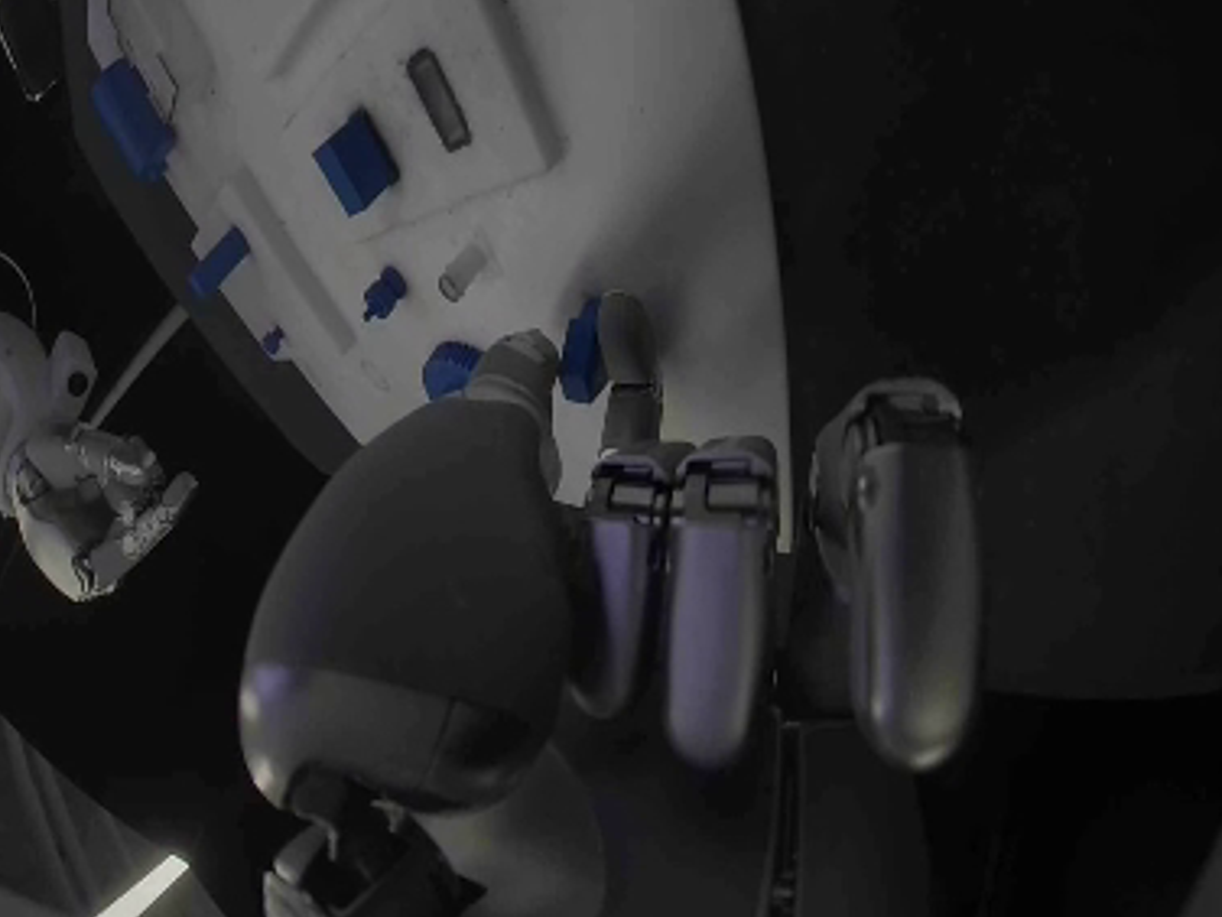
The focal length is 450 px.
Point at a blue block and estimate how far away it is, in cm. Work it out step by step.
Position in the image: (355, 160)
Opposite edges: (339, 133), (376, 197)
Apparent size = sqrt((376 - 339)**2 + (197 - 133)**2) = 74 px
Real size ~ 2.1 cm
Depth = focal length * real size / apparent size = 450 * 2.1 / 74 = 12.8 cm
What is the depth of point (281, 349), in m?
0.311
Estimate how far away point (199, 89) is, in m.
0.156
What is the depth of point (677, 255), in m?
0.121
